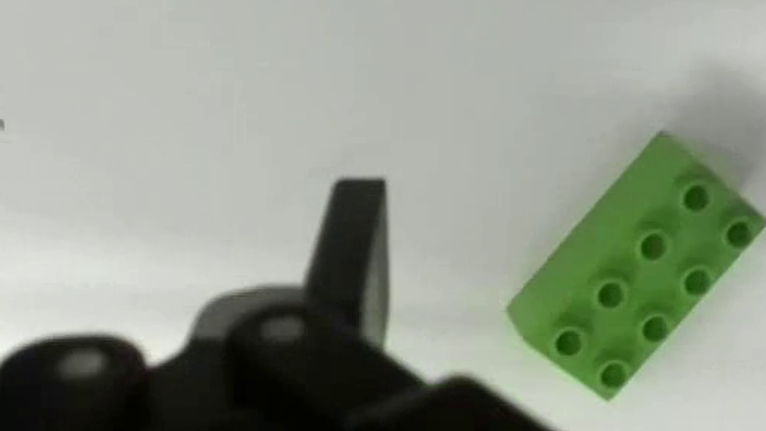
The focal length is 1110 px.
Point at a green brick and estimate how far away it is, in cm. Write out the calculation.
Position in the image: (631, 278)
Edges: (552, 362), (717, 171)
Span in the image = sqrt((717 - 552)^2 + (362 - 171)^2) = 252 px
Real span: about 6.6 cm
Depth = focal length * real span / span in the image = 1110 * 6.6 / 252 = 29.1 cm
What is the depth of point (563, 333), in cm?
29.3
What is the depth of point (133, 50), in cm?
26.5
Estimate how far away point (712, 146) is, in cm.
30.3
